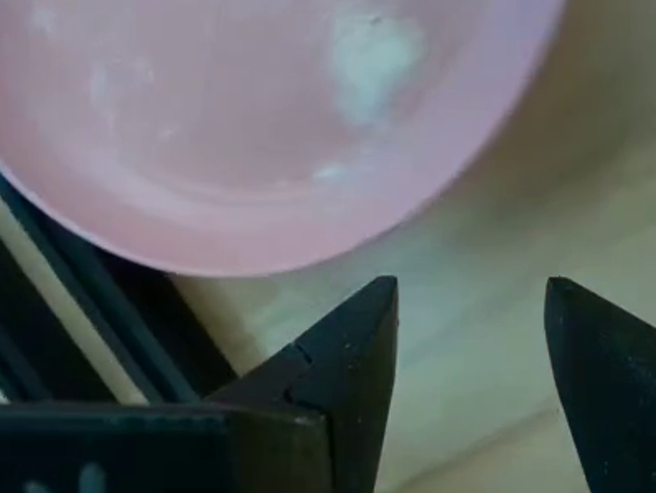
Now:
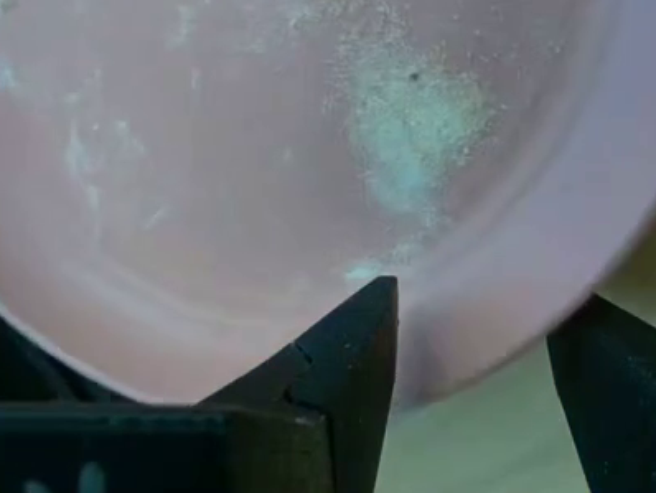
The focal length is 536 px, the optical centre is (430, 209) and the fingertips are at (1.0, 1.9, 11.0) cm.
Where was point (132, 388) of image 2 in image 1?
[144, 257]
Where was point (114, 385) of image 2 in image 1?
[127, 254]
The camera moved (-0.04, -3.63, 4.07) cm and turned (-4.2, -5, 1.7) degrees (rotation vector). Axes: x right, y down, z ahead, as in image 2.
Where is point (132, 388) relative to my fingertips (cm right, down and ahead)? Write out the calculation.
In image 1: (144, 257)
Lens distortion: small
With the camera's turn undone = (144, 257) rotated by (4.2, 5, -1.7) degrees = (204, 224)
Disparity in y = 224 − 388 = -164 px
Pixels from centre = 224 − 209 = 15 px
Depth = (focal length × move down − pixels from centre × move ahead) / disparity = (536 × (-3.63) − 15 × 4.07) / (-164) = (-1945.68 − 61.05) / (-164) = -2006.73 / (-164) = 12.2 cm
Right of the camera = (x − centre x) × depth / focal length = (132 − 430) × 12.2 / 536 = -6.8 cm
Down from the camera = (y − centre y) × depth / focal length = (388 − 209) × 12.2 / 536 = 4.1 cm
Offset = (right, down, depth) − fingertips = (-6.8, 4.1, 12.2) − (1.0, 1.9, 11.0) = (-7.8, 2.2, 1.2) cm
Between the fingers? no
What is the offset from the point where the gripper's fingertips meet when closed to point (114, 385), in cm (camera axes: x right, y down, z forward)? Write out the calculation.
In image 1: (127, 254)
Lens distortion: small
With the camera's turn undone = (127, 254) rotated by (4.2, 5, -1.7) degrees = (188, 221)
Disparity in y = 221 − 385 = -164 px
Pixels from centre = 221 − 209 = 12 px
Depth = (focal length × move down − pixels from centre × move ahead) / disparity = (536 × (-3.63) − 12 × 4.07) / (-164) = (-1945.68 − 48.84) / (-164) = -1994.52 / (-164) = 12.2 cm
Right of the camera = (x − centre x) × depth / focal length = (114 − 430) × 12.2 / 536 = -7.2 cm
Down from the camera = (y − centre y) × depth / focal length = (385 − 209) × 12.2 / 536 = 4.0 cm
Offset = (right, down, depth) − fingertips = (-7.2, 4.0, 12.2) − (1.0, 1.9, 11.0) = (-8.2, 2.1, 1.2) cm
Between the fingers? no
